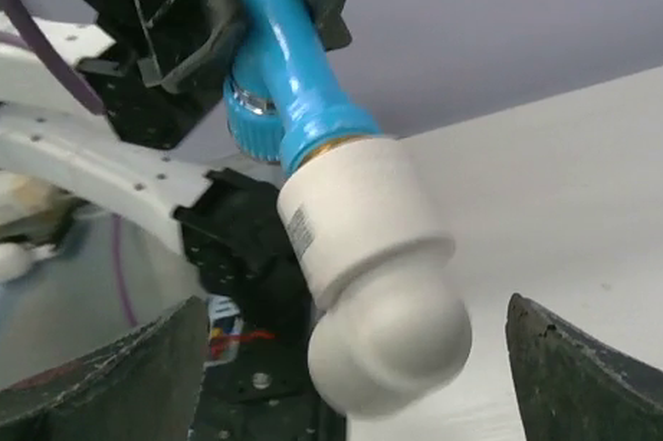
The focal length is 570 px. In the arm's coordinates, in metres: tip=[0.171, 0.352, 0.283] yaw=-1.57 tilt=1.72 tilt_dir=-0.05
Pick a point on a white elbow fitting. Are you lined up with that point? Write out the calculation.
White elbow fitting: at (390, 344)
Where the gripper would land if it went straight down: (358, 310)
Offset right in the picture ≈ 0.012 m
Offset up in the picture ≈ -0.024 m
Picture right, in the arm's axes = (cos(yaw), sin(yaw)) = (cos(-1.57), sin(-1.57)) = (0.001, -1.000)
Picture up, in the arm's axes = (-sin(yaw), cos(yaw)) = (1.000, 0.001)
Move = offset right * picture right + offset up * picture up = 0.012 * (0.001, -1.000) + (-0.024) * (1.000, 0.001) = (-0.024, -0.012) m
Target = tip + move = (0.171, 0.352) + (-0.024, -0.012) = (0.147, 0.340) m
Distance to move = sqrt((-0.024)^2 + (-0.012)^2) = 0.027 m
Lined up (within 0.02 m)? 0.027 >= 0.02, so no
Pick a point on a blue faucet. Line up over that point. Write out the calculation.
Blue faucet: at (288, 104)
Where the gripper would land if it went straight down: (358, 310)
Offset right in the picture ≈ -0.006 m
Offset up in the picture ≈ 0.040 m
Picture right, in the arm's axes = (cos(yaw), sin(yaw)) = (cos(-1.57), sin(-1.57)) = (0.001, -1.000)
Picture up, in the arm's axes = (-sin(yaw), cos(yaw)) = (1.000, 0.001)
Move = offset right * picture right + offset up * picture up = -0.006 * (0.001, -1.000) + 0.040 * (1.000, 0.001) = (0.040, 0.006) m
Target = tip + move = (0.171, 0.352) + (0.040, 0.006) = (0.211, 0.358) m
Distance to move = sqrt(0.040^2 + 0.006^2) = 0.040 m
Lined up already (within 0.02 m)? 0.040 >= 0.02, so no
